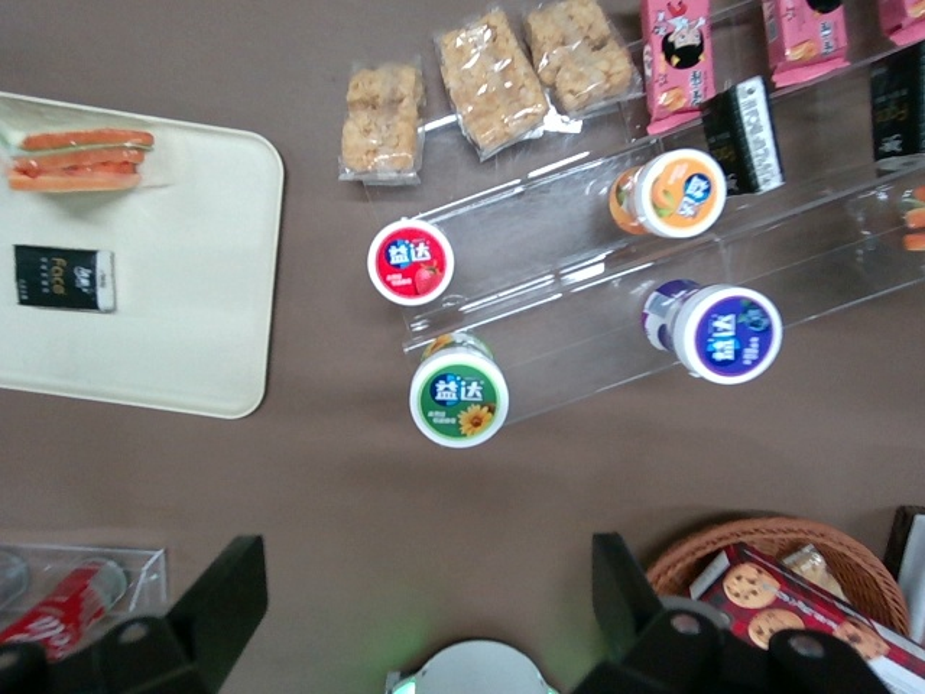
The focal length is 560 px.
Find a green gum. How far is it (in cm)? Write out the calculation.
Location: (460, 404)
Edge pixels: (423, 361), (498, 432)
Size in the image = sqrt((498 - 423)^2 + (432 - 361)^2) = 103 px
True size: about 5.7 cm
Distance from the camera = focal length * true size / size in the image = 560 * 5.7 / 103 = 31.0 cm
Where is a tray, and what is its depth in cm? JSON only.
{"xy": [188, 333], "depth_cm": 52.8}
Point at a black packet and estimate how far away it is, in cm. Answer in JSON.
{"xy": [61, 278], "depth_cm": 48.8}
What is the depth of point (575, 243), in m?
0.518
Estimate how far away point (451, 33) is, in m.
0.470
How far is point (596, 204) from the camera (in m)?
0.511
